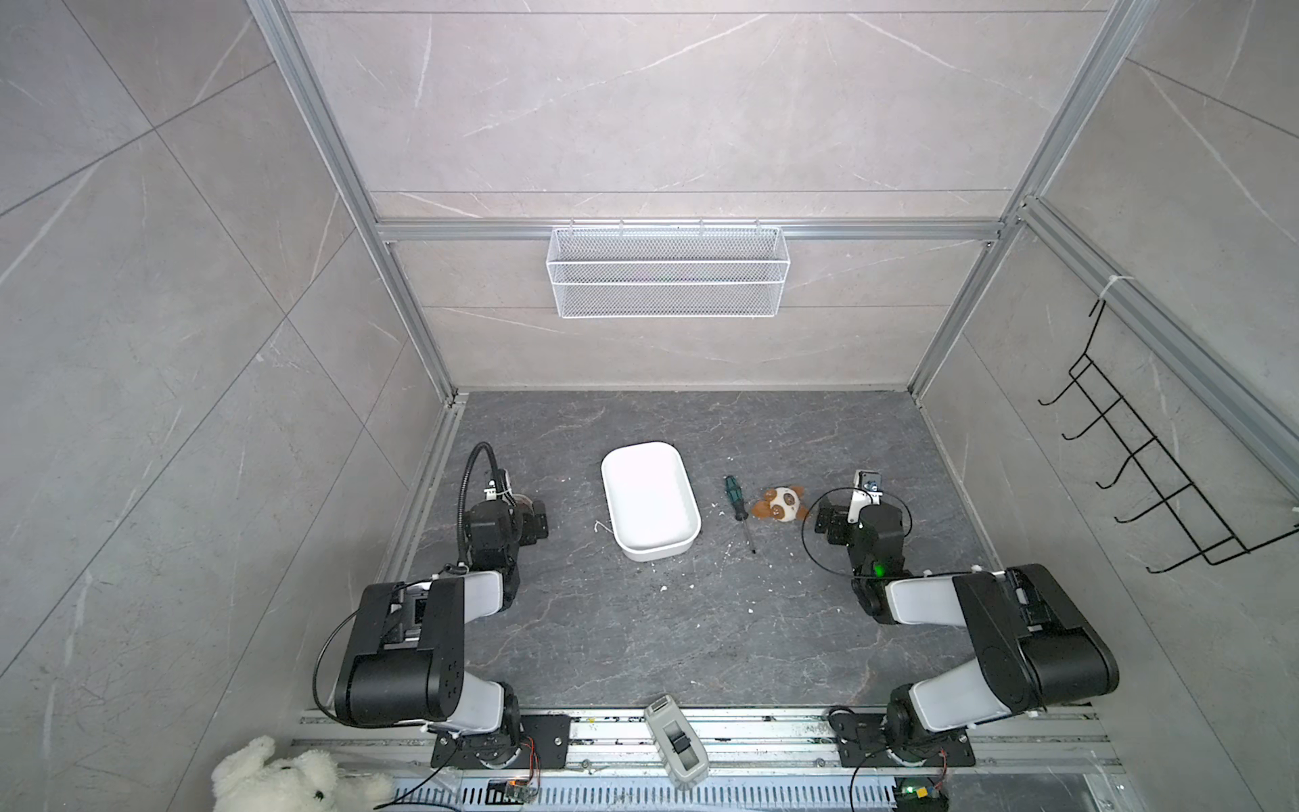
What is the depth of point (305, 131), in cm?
77.8
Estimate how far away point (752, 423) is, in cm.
116.5
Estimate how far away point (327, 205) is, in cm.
83.0
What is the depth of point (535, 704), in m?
0.791
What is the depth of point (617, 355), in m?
1.180
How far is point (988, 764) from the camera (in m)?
0.736
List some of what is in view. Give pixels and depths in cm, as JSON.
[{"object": "white plastic bin", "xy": [654, 509], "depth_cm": 101.3}, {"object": "white wire mesh basket", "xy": [589, 277], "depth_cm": 90.0}, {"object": "grey handheld controller", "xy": [675, 736], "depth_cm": 72.1}, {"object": "black wire hook rack", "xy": [1089, 373], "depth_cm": 77.8}]
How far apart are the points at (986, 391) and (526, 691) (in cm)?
105.5
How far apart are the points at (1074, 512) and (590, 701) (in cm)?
85.4
